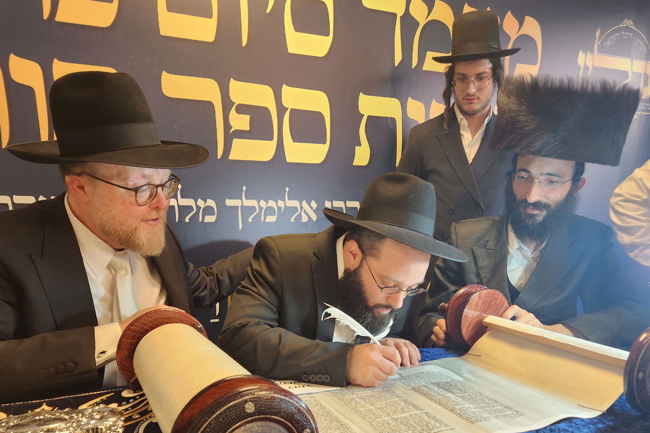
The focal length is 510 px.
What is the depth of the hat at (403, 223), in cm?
121.5
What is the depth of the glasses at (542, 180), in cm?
132.7
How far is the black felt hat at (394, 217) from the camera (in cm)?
121.5
